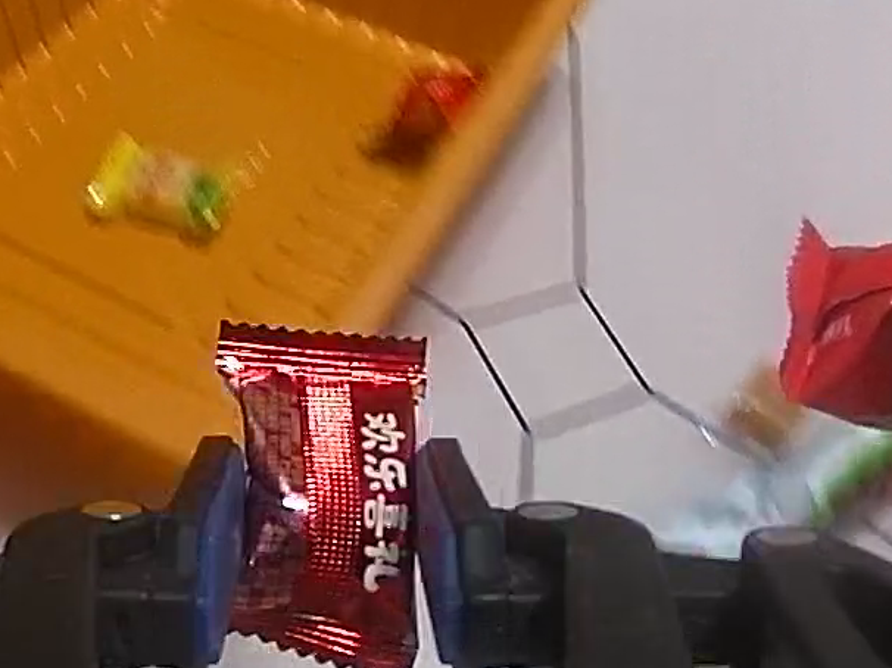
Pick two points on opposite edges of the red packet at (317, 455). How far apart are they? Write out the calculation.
Actual size ≈ 4.9 cm
Endpoints: (311, 655), (322, 332)
Size in pixels = √((322 - 311)² + (655 - 332)²) = 323 px
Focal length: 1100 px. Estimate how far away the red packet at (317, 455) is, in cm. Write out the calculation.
Depth = focal length · actual size / size in pixels = 1100 · 4.9 / 323 = 16.7 cm
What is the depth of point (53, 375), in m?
0.238
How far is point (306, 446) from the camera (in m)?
0.159
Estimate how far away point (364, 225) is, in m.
0.372
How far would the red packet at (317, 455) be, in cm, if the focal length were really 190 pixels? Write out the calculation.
Depth = focal length · actual size / size in pixels = 190 · 4.9 / 323 = 2.9 cm
